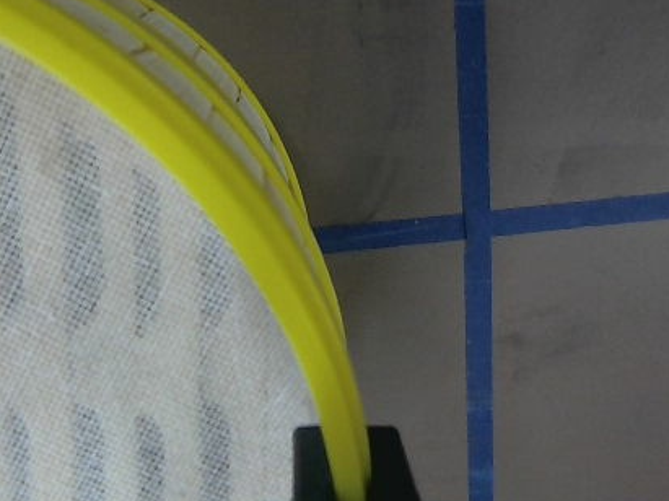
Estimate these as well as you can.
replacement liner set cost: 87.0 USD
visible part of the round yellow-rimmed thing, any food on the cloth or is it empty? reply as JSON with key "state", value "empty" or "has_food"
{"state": "empty"}
Which one is more distant from the lens: the spot at pixel (100,34) or the spot at pixel (546,215)?
That would be the spot at pixel (546,215).
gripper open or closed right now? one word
Closed
I'm wondering how far the top steamer tray near (236,187) is from the spot at pixel (427,83).
~149mm
Relative to the camera, is the spot at pixel (240,143) farther off than the spot at pixel (616,235)?
no
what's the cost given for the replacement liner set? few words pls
87.0 USD
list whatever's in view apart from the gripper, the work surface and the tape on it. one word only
Basket
What depth would a depth sensor at the camera report for the top steamer tray near (236,187)?
Looks like 118mm.
